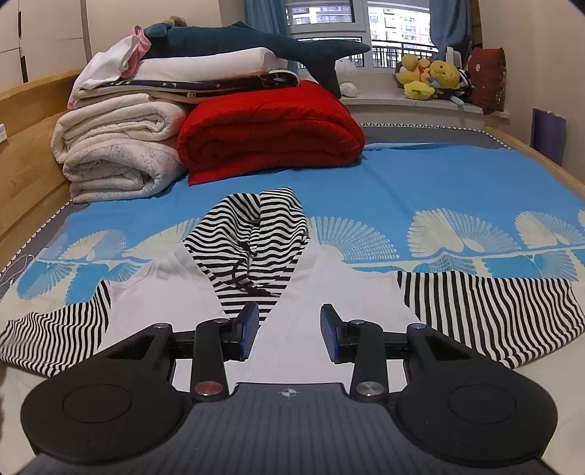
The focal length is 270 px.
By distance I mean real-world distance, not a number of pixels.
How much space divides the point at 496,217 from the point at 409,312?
0.410m

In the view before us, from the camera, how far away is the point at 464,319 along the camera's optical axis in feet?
1.070

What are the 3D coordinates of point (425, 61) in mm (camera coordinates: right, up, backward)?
(743, 1004, -1118)

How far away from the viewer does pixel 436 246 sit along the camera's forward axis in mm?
478

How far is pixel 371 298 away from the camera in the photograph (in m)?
0.391

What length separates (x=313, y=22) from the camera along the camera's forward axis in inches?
63.18

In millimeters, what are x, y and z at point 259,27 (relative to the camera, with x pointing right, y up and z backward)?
(-198, 1404, -1348)

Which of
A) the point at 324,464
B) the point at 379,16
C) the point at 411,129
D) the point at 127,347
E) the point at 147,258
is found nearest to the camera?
the point at 324,464

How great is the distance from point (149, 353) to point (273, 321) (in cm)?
33.1

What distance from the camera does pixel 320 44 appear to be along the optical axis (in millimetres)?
754

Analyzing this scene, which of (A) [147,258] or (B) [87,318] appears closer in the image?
(B) [87,318]

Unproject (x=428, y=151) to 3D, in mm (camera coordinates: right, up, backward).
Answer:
(514, 347, -885)

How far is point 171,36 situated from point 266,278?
0.989m

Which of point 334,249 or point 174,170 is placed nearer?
point 334,249

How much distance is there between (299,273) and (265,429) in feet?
1.344

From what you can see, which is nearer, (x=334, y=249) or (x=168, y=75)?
(x=334, y=249)

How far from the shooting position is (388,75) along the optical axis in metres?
1.643

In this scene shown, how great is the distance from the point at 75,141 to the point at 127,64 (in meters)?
0.372

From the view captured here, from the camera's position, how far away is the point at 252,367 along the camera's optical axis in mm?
326

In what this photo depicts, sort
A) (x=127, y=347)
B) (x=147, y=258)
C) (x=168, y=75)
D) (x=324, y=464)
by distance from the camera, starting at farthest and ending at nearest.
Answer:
(x=168, y=75)
(x=147, y=258)
(x=127, y=347)
(x=324, y=464)

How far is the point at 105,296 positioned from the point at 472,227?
77.5 cm

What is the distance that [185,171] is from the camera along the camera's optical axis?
0.915 metres

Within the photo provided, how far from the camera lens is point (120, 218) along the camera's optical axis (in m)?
0.738
